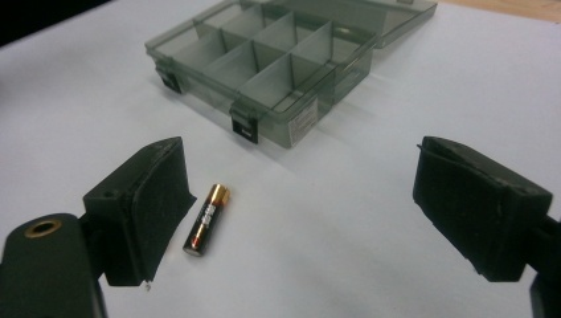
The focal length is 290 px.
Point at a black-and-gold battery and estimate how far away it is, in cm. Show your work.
Pixel: (218, 195)
Edge pixels: (192, 253), (223, 186)
Apparent size = √((223 - 192)² + (253 - 186)²) = 74 px
Actual size ≈ 5.0 cm
Distance = focal length × actual size / apparent size = 290 × 5.0 / 74 = 19.6 cm
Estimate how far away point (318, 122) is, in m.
0.252
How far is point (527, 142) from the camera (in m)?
0.208
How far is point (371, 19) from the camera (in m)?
0.353
